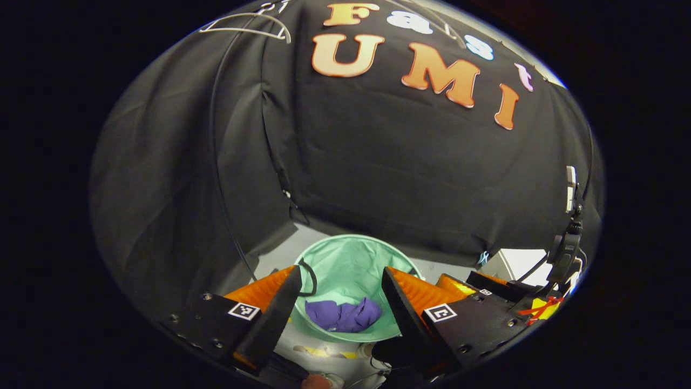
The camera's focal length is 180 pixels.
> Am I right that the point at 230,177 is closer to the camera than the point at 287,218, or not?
Yes.
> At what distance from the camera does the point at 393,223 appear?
37.2 in.
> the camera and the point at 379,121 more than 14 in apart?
Yes.
